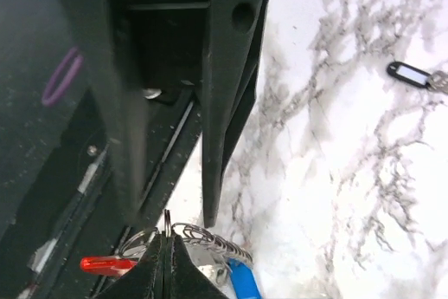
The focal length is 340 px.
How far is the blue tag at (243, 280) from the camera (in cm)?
32.5
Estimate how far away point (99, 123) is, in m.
0.402
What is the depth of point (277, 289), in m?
0.319
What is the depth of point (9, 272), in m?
0.362
